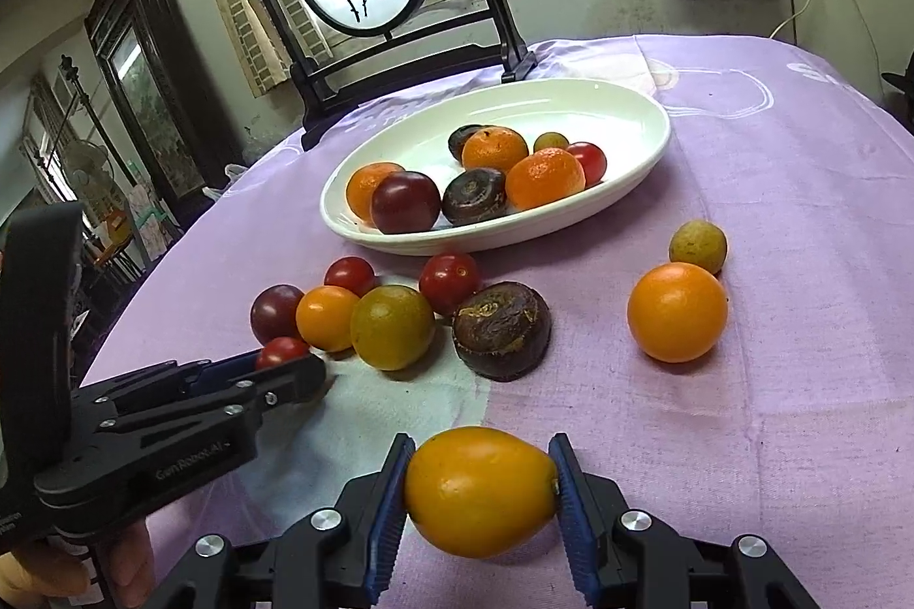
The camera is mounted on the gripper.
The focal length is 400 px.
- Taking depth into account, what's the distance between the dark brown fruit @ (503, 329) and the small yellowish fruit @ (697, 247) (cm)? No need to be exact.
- It comes to 9cm.
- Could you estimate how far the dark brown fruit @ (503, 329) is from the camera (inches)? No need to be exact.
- 6in.
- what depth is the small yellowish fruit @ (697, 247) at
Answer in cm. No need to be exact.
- That's 15cm.
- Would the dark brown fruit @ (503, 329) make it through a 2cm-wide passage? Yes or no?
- no
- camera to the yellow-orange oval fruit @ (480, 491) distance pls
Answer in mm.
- I'd estimate 94mm.
